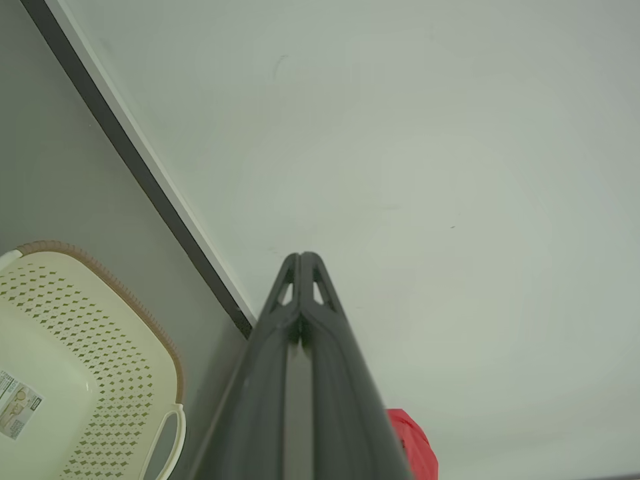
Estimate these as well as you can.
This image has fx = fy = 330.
Q1. is the surface at (432,43) behind the surface at (255,160) depth-wise
Return a boolean.
A1. false

Q2. What's the depth to the surface at (129,83) in cm? Just the number.
A2. 51.6

Q3. If I'm looking through this camera, how far away is the surface at (375,136) in cm? Just the number.
A3. 59.1

